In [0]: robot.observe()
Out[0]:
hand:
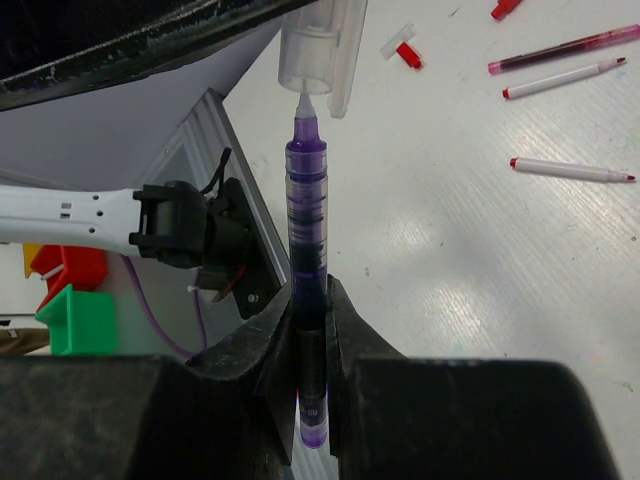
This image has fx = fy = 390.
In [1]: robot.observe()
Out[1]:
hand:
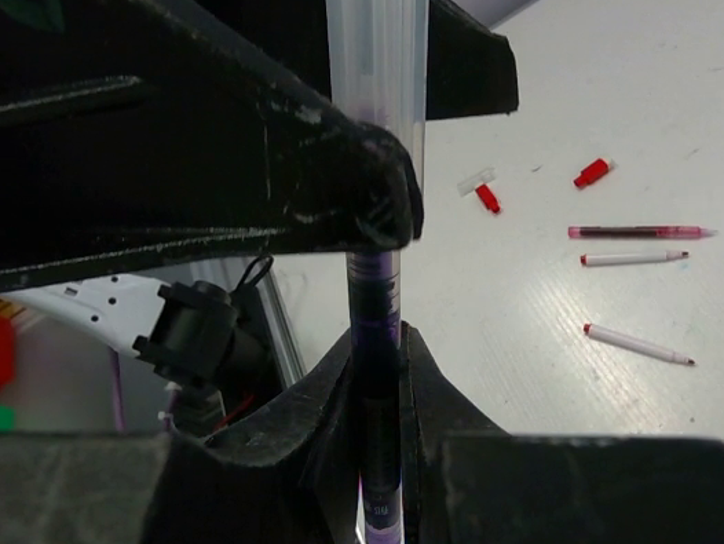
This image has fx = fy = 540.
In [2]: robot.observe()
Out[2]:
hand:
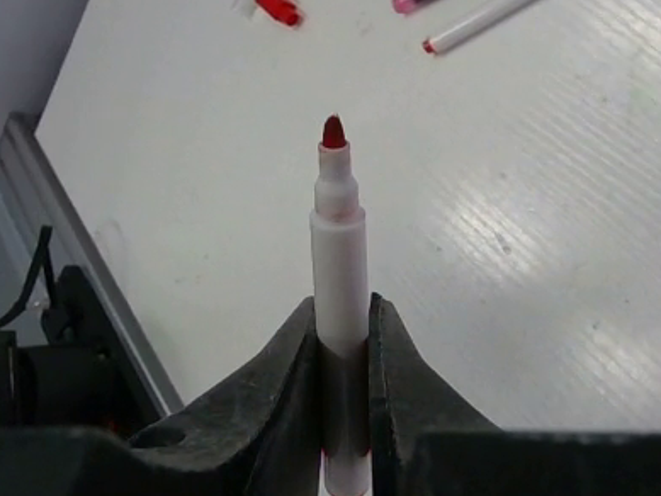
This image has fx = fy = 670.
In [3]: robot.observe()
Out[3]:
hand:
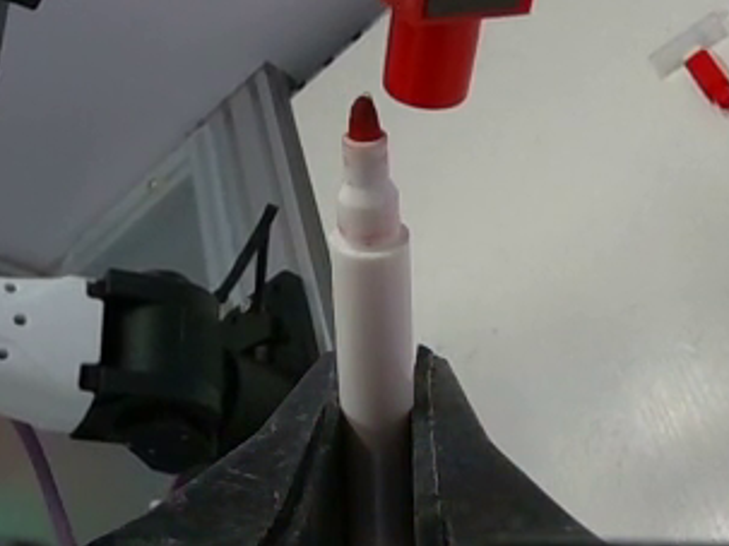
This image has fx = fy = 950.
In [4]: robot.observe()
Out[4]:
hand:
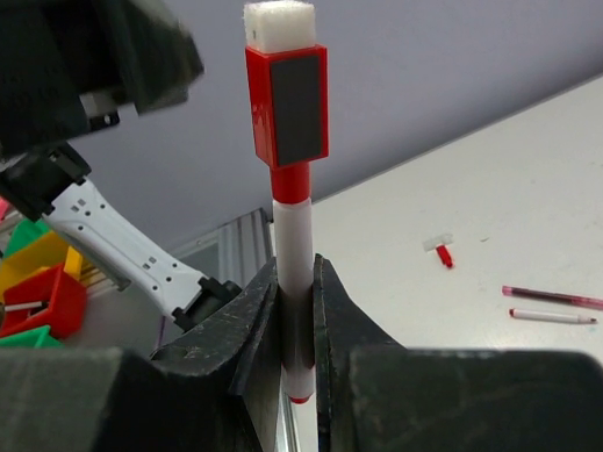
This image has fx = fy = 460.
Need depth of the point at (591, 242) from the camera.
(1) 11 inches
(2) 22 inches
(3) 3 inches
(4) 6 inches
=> 2
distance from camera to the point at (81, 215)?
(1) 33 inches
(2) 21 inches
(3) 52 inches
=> 2
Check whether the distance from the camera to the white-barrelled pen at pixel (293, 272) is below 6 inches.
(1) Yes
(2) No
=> 1
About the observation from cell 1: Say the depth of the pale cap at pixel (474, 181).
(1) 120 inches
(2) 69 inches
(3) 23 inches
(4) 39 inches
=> 3
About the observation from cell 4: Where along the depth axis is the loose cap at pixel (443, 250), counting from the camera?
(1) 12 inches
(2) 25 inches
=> 2
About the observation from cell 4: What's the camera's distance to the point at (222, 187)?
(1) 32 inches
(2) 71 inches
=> 1
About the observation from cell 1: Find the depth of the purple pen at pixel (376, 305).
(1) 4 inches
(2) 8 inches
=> 1
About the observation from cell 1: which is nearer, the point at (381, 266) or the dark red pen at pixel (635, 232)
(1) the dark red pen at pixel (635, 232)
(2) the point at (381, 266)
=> 2
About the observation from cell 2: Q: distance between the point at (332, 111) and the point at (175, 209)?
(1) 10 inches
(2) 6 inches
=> 2
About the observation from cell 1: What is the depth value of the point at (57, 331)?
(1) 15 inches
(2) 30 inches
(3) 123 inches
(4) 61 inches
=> 2
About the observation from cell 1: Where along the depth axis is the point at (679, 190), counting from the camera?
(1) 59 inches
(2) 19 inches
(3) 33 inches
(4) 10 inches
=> 2
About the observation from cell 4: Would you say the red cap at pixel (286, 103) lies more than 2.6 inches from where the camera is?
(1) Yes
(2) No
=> 1
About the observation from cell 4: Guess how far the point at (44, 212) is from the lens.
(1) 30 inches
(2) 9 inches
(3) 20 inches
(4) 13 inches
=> 3
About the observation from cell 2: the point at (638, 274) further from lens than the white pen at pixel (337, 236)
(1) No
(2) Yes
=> 2
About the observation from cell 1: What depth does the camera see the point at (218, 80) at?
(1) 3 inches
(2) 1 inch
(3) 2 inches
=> 1
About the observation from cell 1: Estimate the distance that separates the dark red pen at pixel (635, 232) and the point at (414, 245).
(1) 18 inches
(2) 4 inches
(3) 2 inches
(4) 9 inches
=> 4
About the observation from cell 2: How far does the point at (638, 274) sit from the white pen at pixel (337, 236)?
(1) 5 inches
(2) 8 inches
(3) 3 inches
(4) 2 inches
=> 2
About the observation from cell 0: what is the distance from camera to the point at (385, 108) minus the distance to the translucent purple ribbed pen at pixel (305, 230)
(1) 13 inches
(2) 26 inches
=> 1
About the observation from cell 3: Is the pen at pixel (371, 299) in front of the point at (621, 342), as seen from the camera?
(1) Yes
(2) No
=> 1
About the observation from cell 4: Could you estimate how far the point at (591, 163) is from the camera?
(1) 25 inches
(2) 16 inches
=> 1
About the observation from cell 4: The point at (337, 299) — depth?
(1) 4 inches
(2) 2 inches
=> 1
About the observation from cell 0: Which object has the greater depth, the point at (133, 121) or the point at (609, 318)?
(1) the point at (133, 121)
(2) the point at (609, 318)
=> 1
